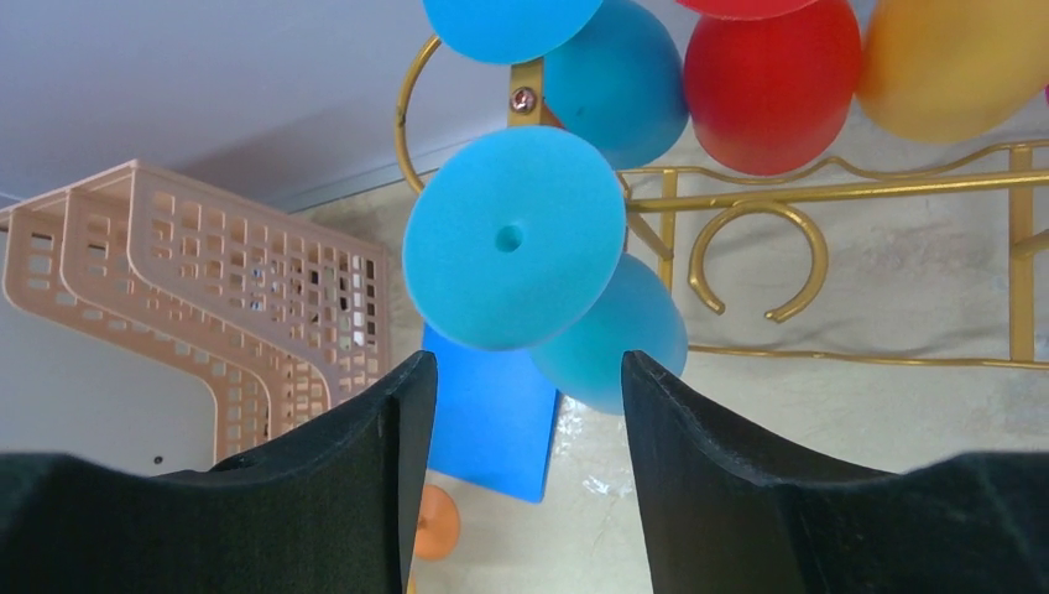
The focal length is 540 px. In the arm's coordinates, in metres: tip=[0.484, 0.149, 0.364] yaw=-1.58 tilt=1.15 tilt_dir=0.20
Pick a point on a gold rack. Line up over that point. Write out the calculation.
Gold rack: pixel (755, 204)
Where the gripper would land: (705, 399)
Error right in the picture ≈ 0.062 m
Error up in the picture ≈ 0.045 m
Picture right, in the arm's axes = (cos(yaw), sin(yaw)) = (cos(-1.58), sin(-1.58)) = (-0.009, -1.000)
Picture up, in the arm's axes = (-sin(yaw), cos(yaw)) = (1.000, -0.009)
Move = error right × picture right + error up × picture up = 0.062 × (-0.009, -1.000) + 0.045 × (1.000, -0.009) = (0.044, -0.062) m
Goal = tip + move = (0.484, 0.149) + (0.044, -0.062) = (0.528, 0.087) m
Distance to move = √(0.044² + (-0.062)²) = 0.076 m
Lined up to begin with (within 0.02 m)? 0.076 ≥ 0.02, so no
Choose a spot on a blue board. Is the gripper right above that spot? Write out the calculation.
Blue board: pixel (496, 396)
Where the gripper would land: (705, 399)
Error right in the picture ≈ -0.196 m
Error up in the picture ≈ 0.006 m
Picture right, in the arm's axes = (cos(yaw), sin(yaw)) = (cos(-1.58), sin(-1.58)) = (-0.009, -1.000)
Picture up, in the arm's axes = (-sin(yaw), cos(yaw)) = (1.000, -0.009)
Move = error right × picture right + error up × picture up = -0.196 × (-0.009, -1.000) + 0.006 × (1.000, -0.009) = (0.008, 0.196) m
Goal = tip + move = (0.484, 0.149) + (0.008, 0.196) = (0.492, 0.345) m
Distance to move = √(0.008² + 0.196²) = 0.196 m
Lined up (within 0.02 m)? 0.196 ≥ 0.02, so no
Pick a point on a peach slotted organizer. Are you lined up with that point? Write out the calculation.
Peach slotted organizer: pixel (183, 272)
Where the gripper would land: (705, 399)
Error right in the picture ≈ -0.339 m
Error up in the picture ≈ 0.092 m
Picture right, in the arm's axes = (cos(yaw), sin(yaw)) = (cos(-1.58), sin(-1.58)) = (-0.009, -1.000)
Picture up, in the arm's axes = (-sin(yaw), cos(yaw)) = (1.000, -0.009)
Move = error right × picture right + error up × picture up = -0.339 × (-0.009, -1.000) + 0.092 × (1.000, -0.009) = (0.095, 0.338) m
Goal = tip + move = (0.484, 0.149) + (0.095, 0.338) = (0.579, 0.487) m
Distance to move = √(0.095² + 0.338²) = 0.351 m
Lined up (within 0.02 m)? 0.351 ≥ 0.02, so no
